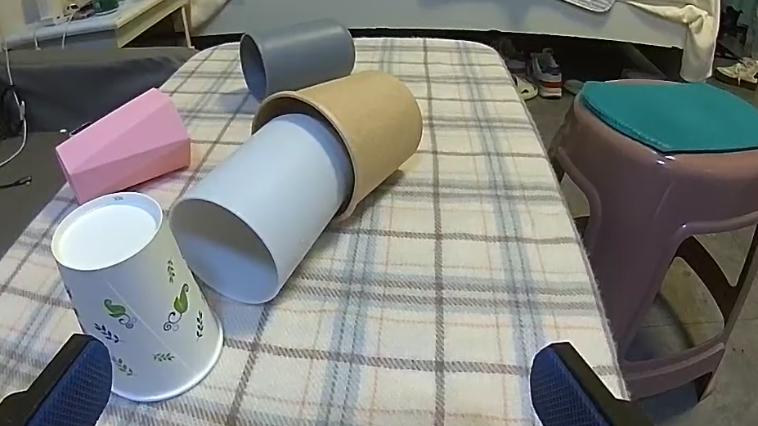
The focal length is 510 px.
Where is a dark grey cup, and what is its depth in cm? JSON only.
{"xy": [296, 56], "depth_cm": 46.6}
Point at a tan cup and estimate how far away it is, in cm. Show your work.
Location: (365, 129)
Edges: (307, 87), (395, 171)
Size in the image = sqrt((395 - 307)^2 + (171 - 87)^2) = 122 px
Actual size ≈ 7.8 cm
Depth = focal length * actual size / size in the image = 510 * 7.8 / 122 = 32.6 cm
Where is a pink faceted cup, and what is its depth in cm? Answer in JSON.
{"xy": [124, 150], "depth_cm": 34.9}
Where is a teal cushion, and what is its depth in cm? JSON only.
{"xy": [681, 116], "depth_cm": 51.4}
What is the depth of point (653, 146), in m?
0.468
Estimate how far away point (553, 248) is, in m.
0.288
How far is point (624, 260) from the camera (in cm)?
51.8
